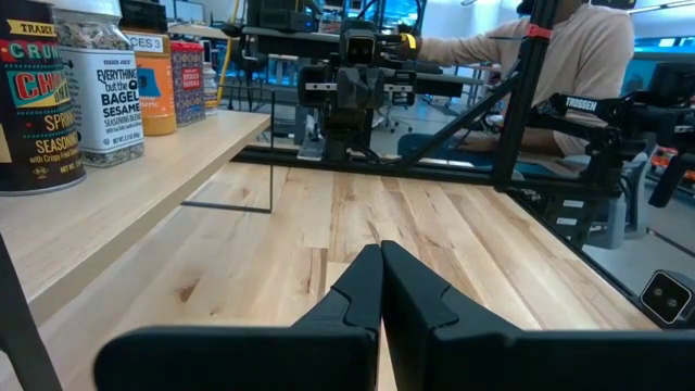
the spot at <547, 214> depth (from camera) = 0.80 meters
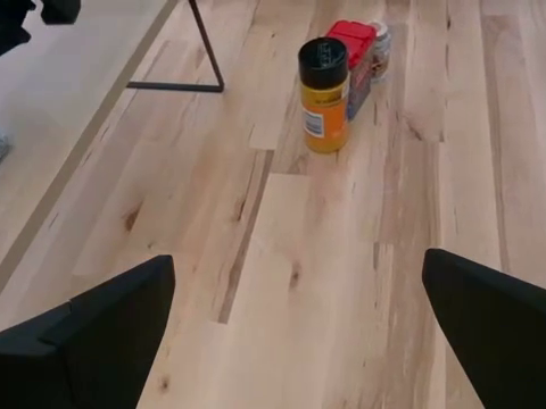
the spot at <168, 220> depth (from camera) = 0.39 meters
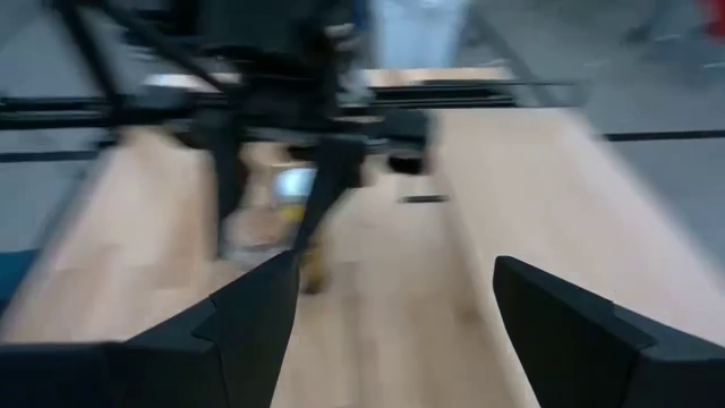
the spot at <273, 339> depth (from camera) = 0.08 meters
